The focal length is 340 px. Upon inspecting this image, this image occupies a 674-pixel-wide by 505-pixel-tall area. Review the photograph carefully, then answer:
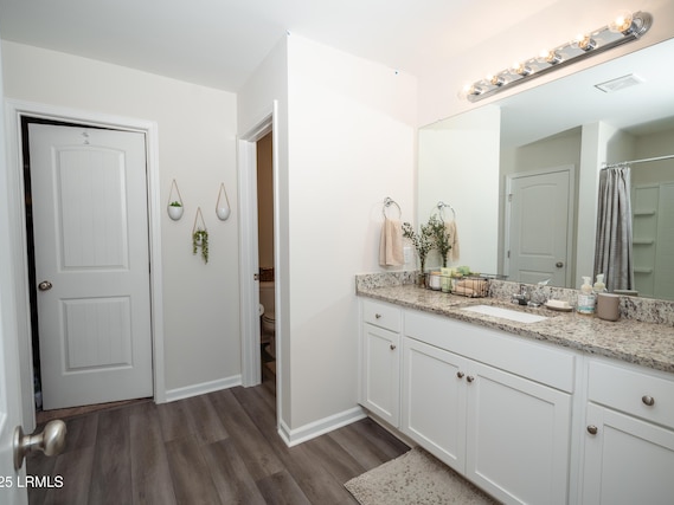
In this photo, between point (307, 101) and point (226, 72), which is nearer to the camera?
point (307, 101)

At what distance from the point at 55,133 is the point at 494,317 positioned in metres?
2.93

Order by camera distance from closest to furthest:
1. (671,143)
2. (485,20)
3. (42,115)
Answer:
(671,143) → (485,20) → (42,115)

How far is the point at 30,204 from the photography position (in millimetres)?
2403

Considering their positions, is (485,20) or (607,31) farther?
(485,20)

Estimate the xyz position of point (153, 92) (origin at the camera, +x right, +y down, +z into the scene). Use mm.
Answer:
(-1309, -1144, 2512)

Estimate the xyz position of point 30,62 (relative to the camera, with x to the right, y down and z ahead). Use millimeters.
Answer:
(-1878, -1170, 2180)

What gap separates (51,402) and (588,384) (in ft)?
10.4

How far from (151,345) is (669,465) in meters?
2.91

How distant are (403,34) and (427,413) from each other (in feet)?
6.89

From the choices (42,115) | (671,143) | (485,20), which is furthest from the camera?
(42,115)

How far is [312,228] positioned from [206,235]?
105 centimetres

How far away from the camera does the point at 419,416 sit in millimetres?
1835

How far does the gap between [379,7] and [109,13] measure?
4.59ft

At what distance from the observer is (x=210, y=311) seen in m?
2.77

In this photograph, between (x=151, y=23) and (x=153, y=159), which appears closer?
(x=151, y=23)

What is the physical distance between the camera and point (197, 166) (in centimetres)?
267

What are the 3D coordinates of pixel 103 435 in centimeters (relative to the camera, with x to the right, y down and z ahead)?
(-144, 113, 218)

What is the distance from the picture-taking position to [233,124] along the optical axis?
279 centimetres

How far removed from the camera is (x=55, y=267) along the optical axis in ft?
7.90

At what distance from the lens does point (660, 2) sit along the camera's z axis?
1348 millimetres

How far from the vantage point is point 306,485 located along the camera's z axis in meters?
1.73

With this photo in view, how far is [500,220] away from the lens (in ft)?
6.75
